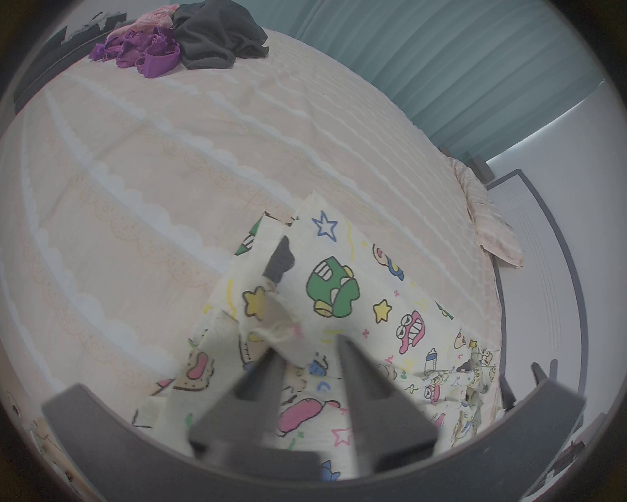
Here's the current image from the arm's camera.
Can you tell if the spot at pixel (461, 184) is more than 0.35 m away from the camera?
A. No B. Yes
B. Yes
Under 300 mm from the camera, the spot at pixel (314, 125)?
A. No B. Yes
B. Yes
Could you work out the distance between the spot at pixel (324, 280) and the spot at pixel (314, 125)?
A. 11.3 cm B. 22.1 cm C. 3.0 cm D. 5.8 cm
B. 22.1 cm
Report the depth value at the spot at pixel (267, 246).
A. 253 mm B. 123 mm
B. 123 mm
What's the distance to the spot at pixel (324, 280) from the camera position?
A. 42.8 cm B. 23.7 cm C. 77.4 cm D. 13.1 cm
D. 13.1 cm
